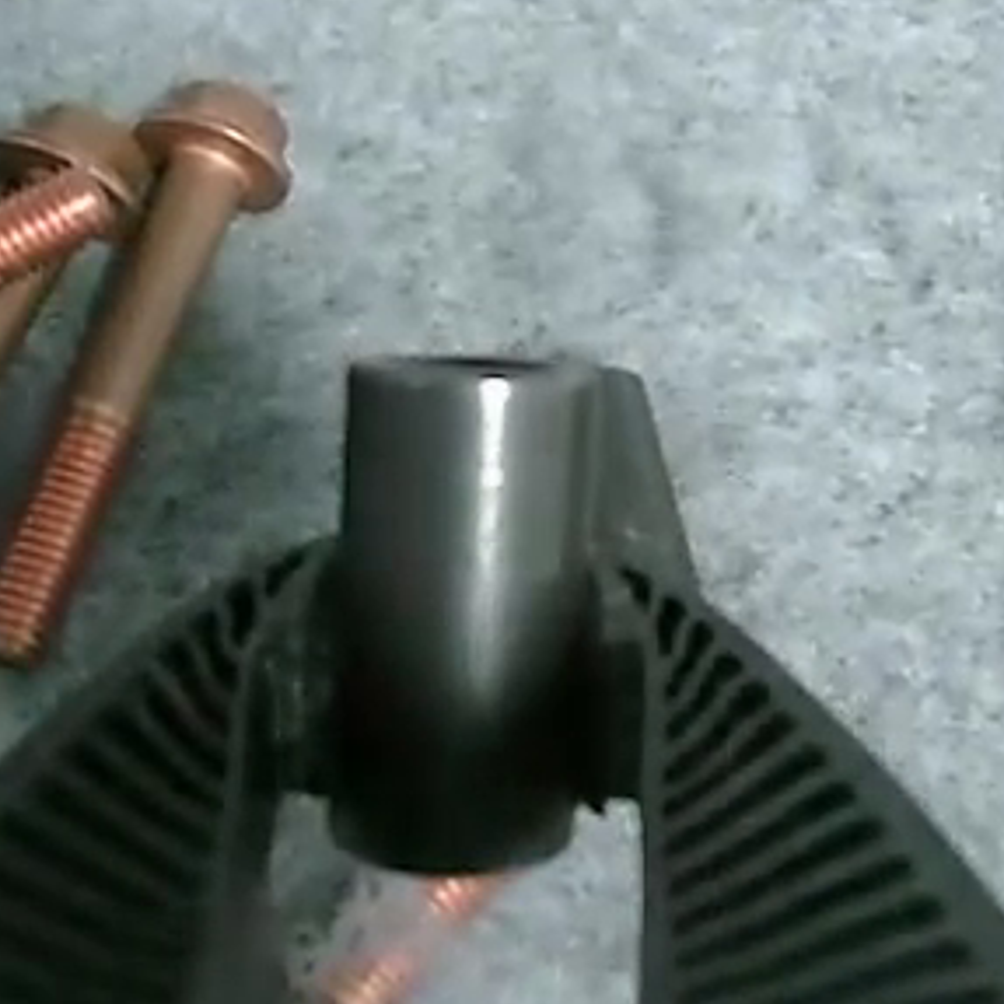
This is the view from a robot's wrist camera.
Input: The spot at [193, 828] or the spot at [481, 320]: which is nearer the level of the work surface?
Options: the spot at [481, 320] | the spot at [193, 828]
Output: the spot at [481, 320]
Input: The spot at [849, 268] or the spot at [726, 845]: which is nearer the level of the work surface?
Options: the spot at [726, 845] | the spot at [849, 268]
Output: the spot at [849, 268]
